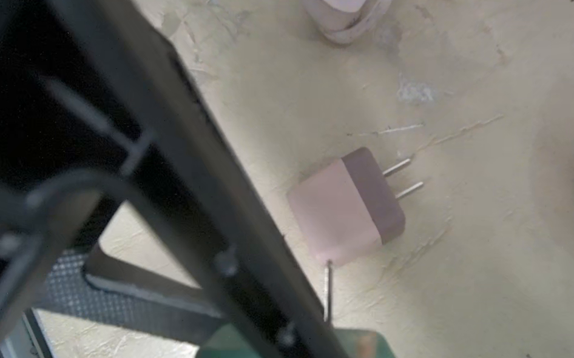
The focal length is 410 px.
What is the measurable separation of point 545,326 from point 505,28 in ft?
0.473

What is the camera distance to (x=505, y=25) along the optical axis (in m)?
0.226

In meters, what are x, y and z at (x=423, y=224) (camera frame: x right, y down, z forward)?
(0.068, 0.022, 0.203)

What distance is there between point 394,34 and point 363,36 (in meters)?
0.017

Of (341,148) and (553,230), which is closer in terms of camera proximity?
(553,230)

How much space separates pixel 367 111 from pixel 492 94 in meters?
0.064

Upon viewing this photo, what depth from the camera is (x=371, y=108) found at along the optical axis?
0.750 ft

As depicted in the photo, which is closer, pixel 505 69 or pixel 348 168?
pixel 348 168

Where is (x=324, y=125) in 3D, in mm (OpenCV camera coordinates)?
(21, -27, 232)

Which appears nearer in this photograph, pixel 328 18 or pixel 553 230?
pixel 553 230

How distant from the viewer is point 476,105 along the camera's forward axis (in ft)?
0.707

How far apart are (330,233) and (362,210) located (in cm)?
1.8

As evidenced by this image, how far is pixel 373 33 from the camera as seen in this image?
242 mm

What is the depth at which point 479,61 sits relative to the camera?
0.223 m

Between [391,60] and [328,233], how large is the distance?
0.105 meters

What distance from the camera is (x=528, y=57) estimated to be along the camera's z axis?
0.712 ft

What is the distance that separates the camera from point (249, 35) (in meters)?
0.262

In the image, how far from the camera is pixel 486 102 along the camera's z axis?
21.5 centimetres

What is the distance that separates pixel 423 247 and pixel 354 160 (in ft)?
0.176

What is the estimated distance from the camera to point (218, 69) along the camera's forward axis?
10.23 inches

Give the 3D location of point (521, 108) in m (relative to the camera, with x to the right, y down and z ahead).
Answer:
(0.118, -0.033, 0.210)

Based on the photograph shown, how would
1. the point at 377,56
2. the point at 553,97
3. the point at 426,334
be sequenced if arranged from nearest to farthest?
the point at 426,334
the point at 553,97
the point at 377,56

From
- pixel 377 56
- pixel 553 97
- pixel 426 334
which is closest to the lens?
pixel 426 334
